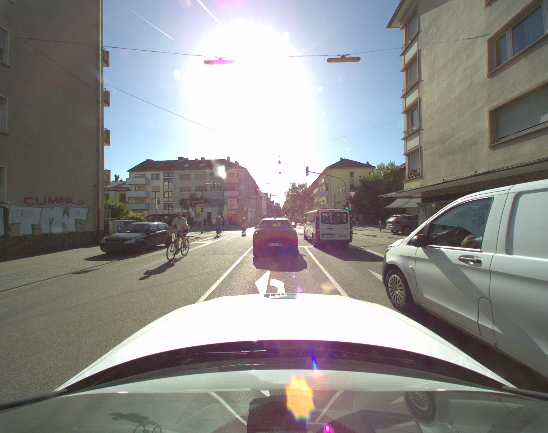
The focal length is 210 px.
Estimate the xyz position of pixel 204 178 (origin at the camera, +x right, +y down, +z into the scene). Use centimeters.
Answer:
(-1620, -818, 4561)

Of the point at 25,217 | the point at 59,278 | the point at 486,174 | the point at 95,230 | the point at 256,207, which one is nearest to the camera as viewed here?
the point at 59,278

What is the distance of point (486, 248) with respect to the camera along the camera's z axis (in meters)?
2.02

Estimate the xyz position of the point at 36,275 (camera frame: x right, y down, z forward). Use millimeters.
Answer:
(-6888, 1699, 5857)

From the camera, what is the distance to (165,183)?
46726 millimetres

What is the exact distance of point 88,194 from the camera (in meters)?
11.7

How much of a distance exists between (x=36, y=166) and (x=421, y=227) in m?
14.6

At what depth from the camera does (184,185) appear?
4538cm

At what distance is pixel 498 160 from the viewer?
769 centimetres

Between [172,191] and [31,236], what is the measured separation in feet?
133

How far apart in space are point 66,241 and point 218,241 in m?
7.62

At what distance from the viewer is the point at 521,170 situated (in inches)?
260

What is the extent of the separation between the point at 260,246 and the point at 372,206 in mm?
34645

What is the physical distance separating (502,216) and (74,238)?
15.8 meters

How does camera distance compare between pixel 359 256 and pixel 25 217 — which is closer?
pixel 359 256

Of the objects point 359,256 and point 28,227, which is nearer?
point 359,256

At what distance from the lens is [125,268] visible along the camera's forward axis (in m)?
6.66

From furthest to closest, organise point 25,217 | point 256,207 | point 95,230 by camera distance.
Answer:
point 256,207 → point 95,230 → point 25,217

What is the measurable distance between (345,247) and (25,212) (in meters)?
14.5

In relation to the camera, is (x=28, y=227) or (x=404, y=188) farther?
(x=404, y=188)

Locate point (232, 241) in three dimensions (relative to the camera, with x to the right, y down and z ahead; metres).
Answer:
(-2.97, 1.71, 13.38)

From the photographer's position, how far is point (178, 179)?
4545 cm

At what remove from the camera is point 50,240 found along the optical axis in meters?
9.81
